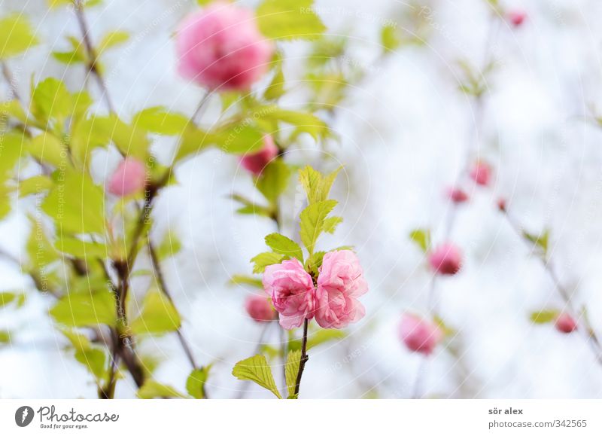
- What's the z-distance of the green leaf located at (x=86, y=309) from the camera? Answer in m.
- 0.431 metres
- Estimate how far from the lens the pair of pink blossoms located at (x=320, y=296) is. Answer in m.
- 0.385 metres
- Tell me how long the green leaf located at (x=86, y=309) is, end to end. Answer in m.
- 0.034 metres
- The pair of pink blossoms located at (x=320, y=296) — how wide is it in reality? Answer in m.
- 0.047 metres
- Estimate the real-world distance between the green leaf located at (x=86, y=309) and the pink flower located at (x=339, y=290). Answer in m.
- 0.137 metres
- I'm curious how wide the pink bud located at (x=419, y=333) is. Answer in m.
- 0.020 metres
